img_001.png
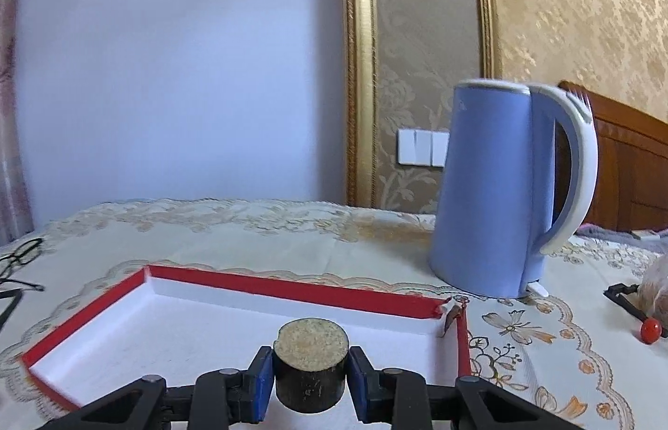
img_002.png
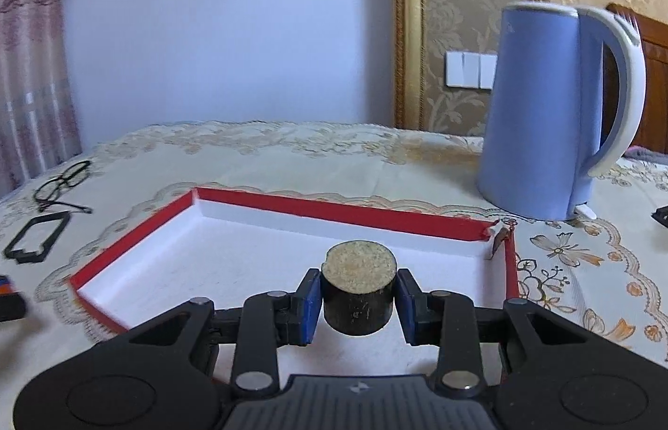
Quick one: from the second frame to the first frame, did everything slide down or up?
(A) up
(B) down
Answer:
(B)
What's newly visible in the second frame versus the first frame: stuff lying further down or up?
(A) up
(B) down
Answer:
(B)
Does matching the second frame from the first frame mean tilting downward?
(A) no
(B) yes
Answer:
(B)
